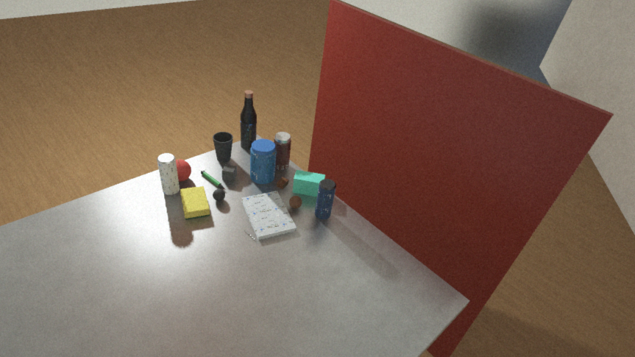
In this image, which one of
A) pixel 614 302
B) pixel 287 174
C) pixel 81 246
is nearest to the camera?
pixel 81 246

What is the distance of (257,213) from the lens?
4.023 ft

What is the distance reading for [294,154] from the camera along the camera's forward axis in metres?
2.934

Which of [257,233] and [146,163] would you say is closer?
[257,233]

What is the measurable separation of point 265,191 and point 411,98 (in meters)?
0.614

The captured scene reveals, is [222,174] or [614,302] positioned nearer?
[222,174]

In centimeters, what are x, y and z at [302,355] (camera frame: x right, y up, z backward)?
(-3.4, -41.3, -90.5)

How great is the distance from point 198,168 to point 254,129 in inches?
9.88

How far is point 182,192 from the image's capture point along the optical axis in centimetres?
123.7

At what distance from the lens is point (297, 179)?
4.292 feet

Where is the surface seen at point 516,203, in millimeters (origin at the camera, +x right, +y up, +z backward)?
(633, -80, -1236)

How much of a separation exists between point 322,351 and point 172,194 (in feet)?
2.264

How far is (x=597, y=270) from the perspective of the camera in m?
2.367

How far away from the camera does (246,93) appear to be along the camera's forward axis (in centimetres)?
137.9

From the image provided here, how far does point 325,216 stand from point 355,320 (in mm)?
359

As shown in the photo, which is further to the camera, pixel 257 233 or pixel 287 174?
pixel 287 174

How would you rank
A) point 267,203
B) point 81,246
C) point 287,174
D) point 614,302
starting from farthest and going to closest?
point 614,302 → point 287,174 → point 267,203 → point 81,246

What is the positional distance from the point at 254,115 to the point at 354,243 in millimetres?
600

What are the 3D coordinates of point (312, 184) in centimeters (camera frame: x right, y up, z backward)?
(-1.8, -2.0, -131.2)

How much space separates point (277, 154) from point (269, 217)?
0.267 metres

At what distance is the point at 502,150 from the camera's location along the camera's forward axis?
120.6 cm

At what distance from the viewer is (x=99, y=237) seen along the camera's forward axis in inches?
43.35

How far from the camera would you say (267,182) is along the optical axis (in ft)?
4.447
